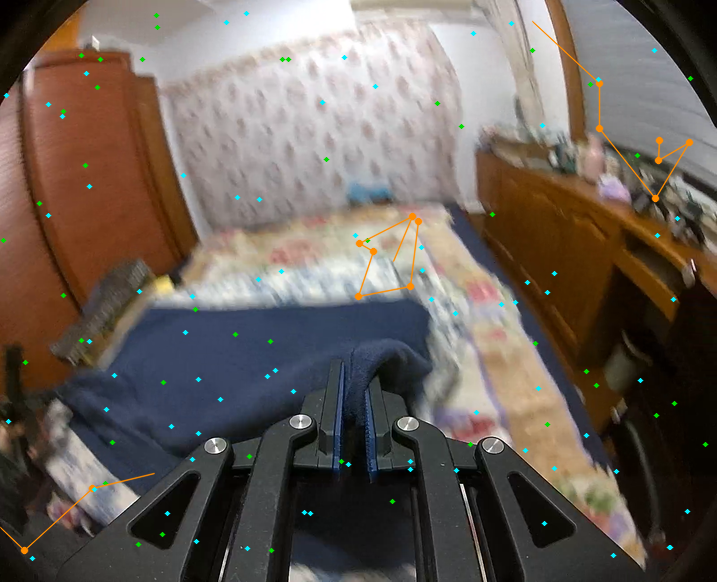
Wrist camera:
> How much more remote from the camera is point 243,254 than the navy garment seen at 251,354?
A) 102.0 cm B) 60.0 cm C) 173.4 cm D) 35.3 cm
A)
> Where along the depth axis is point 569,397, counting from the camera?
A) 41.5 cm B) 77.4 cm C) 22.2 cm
A)
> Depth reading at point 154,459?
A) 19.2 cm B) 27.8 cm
A)
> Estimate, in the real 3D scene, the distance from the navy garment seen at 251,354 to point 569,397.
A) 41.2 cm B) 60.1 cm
B)
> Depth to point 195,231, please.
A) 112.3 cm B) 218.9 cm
B)
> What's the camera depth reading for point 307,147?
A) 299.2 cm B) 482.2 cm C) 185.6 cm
C)
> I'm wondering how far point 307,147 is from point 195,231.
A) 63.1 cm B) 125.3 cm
B)
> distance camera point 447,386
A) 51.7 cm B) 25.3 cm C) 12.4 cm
A)
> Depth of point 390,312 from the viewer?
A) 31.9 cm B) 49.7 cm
A)
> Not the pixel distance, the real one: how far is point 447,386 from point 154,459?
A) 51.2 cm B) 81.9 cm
A)
